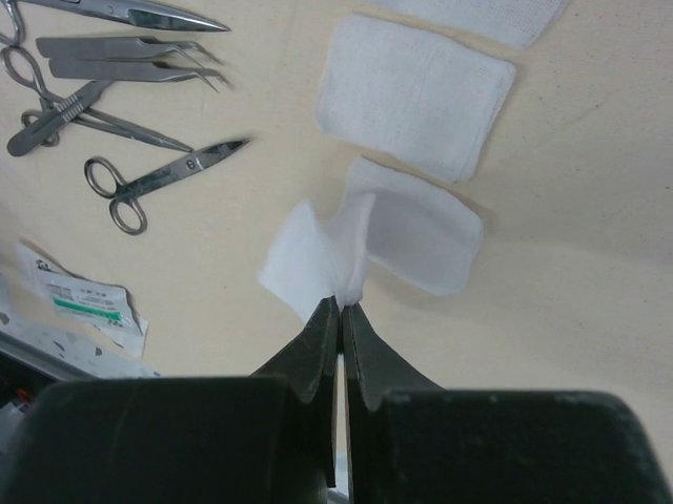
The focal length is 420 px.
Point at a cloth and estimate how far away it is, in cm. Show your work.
Pixel: (407, 93)
Edge pixels: (328, 62), (490, 127)
Span in the image = sqrt((490 - 328)^2 + (127 - 62)^2) = 175 px
Real span: about 6.9 cm
Distance = focal length * real span / span in the image = 420 * 6.9 / 175 = 16.6 cm
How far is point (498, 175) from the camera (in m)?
0.164
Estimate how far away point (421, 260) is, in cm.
19.4
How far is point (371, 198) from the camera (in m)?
0.189
